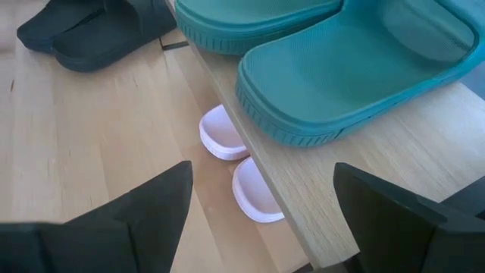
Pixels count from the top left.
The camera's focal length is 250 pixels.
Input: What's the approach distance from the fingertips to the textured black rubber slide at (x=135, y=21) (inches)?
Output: 14.1 inches
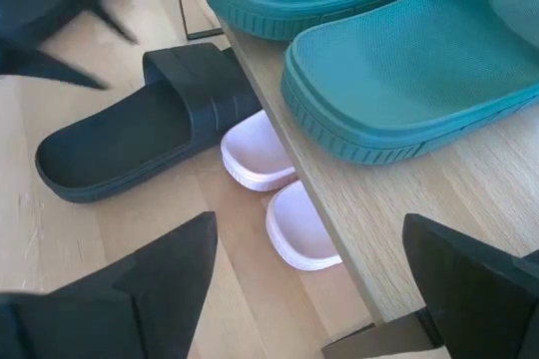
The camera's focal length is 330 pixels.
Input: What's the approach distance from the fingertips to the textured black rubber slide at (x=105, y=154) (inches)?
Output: 8.0 inches
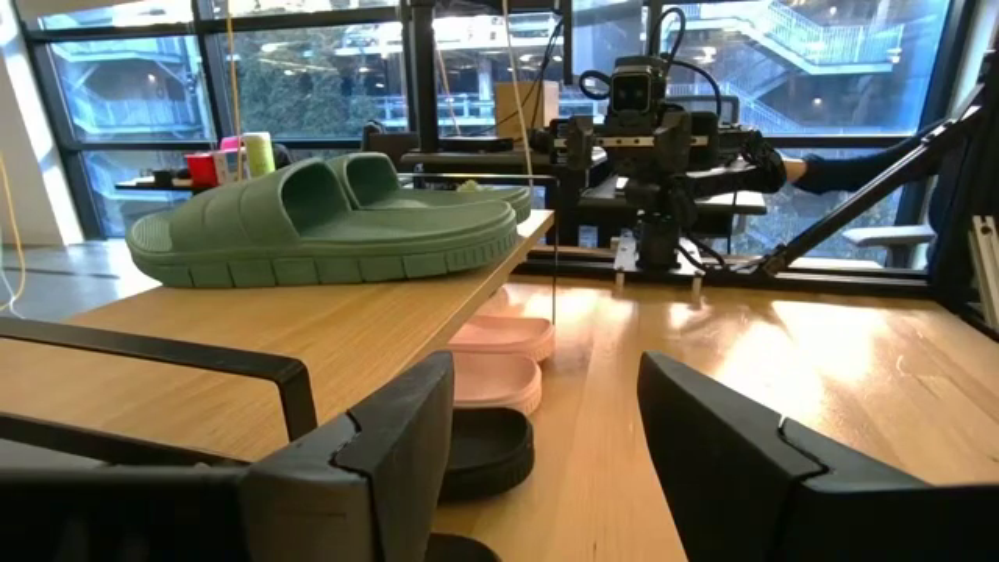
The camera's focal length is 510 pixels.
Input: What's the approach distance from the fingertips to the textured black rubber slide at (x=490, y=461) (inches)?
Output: 7.3 inches
